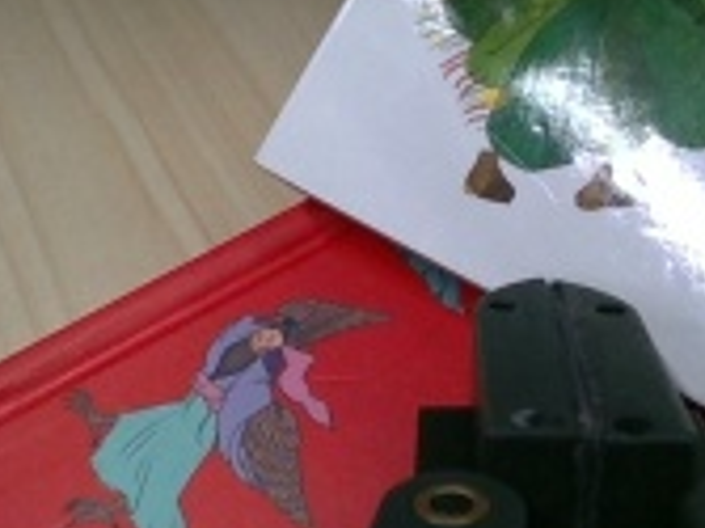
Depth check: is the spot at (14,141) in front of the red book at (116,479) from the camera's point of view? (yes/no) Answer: No.
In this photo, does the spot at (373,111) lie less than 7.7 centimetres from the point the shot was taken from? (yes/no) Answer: No.
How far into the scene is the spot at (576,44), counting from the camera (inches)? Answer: Depth: 4.4 inches.
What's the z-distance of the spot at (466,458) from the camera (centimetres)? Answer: 8.0 centimetres.
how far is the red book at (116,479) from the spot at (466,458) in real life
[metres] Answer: About 0.058 metres, straight-line.
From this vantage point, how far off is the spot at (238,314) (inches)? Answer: The depth is 5.2 inches.
